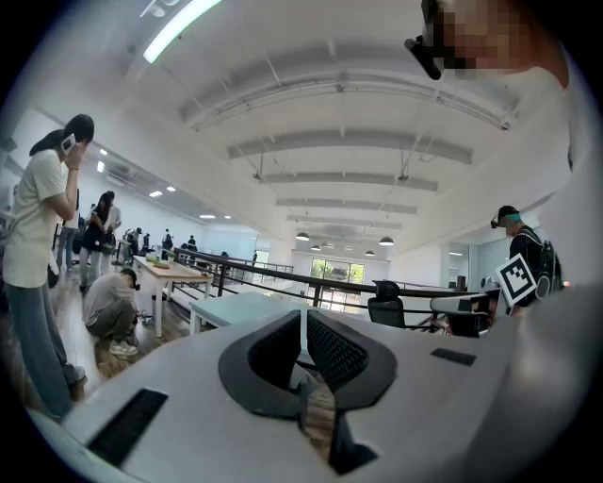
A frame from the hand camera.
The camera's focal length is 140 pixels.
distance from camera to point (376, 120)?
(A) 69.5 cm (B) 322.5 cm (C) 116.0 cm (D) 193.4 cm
(D)
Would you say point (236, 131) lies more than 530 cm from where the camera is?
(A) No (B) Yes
(A)
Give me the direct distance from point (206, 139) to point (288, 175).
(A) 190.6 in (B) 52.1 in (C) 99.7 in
(C)
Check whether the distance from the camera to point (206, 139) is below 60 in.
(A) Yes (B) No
(B)
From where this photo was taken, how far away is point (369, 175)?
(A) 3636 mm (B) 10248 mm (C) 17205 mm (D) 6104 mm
(A)
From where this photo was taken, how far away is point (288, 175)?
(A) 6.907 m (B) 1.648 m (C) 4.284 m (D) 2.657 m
(C)
